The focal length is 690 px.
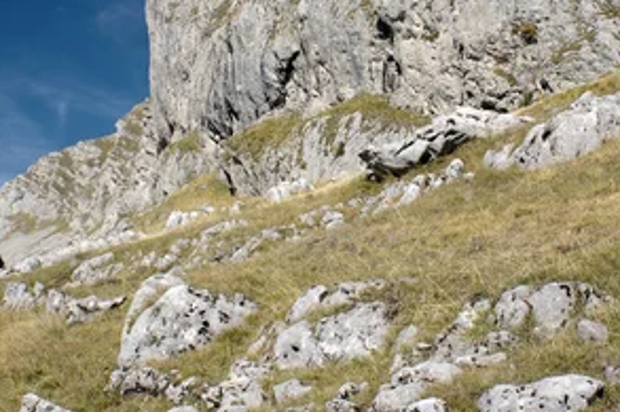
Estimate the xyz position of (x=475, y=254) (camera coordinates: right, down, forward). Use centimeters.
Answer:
(516, 150, 2147)

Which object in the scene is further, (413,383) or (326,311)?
(326,311)

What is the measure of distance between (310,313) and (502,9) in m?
65.6

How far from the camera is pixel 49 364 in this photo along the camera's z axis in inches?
898

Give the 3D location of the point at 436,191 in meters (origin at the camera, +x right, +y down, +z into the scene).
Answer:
(6.08, -0.73, 32.76)

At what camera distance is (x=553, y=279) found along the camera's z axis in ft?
55.5

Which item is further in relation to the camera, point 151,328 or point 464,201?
point 464,201

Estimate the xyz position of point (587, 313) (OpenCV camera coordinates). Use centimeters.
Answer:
(625, 242, 1553)

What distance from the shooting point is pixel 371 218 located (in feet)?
105

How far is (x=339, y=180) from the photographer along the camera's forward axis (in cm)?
4800

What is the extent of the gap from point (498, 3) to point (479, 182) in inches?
2041

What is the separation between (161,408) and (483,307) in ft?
28.5

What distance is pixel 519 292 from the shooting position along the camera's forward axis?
54.9 feet

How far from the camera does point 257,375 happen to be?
18489mm

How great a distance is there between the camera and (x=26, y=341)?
25215mm

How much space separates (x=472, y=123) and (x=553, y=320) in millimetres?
24813

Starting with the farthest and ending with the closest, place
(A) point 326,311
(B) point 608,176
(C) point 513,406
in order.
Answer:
(B) point 608,176 > (A) point 326,311 > (C) point 513,406

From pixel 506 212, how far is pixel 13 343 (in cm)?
1853

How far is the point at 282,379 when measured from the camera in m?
17.9

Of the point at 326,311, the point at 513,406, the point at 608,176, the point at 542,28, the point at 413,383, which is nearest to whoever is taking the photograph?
the point at 513,406

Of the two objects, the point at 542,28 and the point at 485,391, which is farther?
the point at 542,28

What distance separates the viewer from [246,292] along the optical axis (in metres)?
23.5

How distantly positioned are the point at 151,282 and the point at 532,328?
14473 mm
